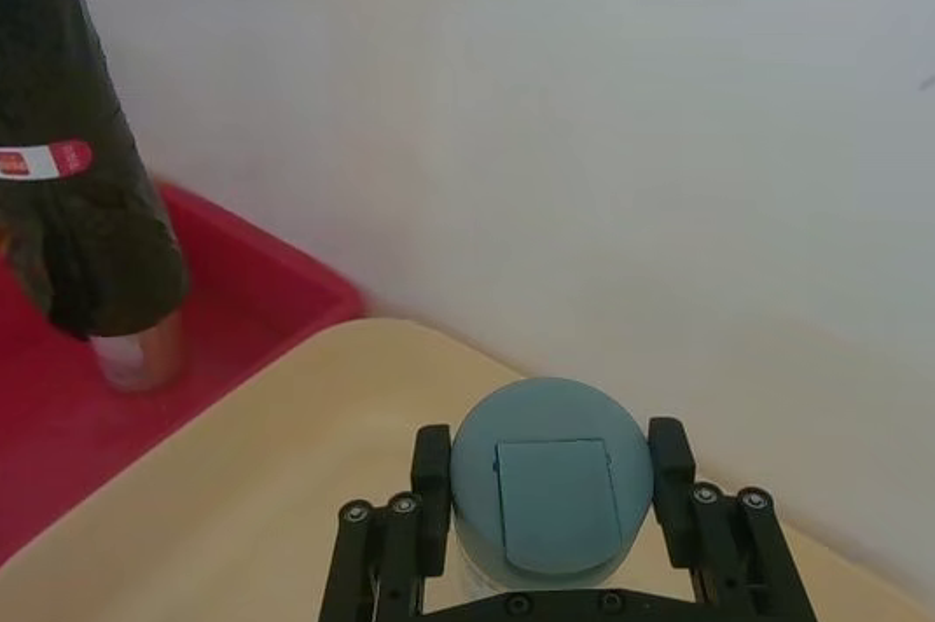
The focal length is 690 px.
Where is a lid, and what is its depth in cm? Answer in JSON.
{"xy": [554, 491], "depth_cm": 15.8}
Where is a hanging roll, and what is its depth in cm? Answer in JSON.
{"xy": [58, 121], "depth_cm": 18.1}
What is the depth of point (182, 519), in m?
0.31
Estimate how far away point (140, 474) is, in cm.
28.2
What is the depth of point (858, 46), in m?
0.21
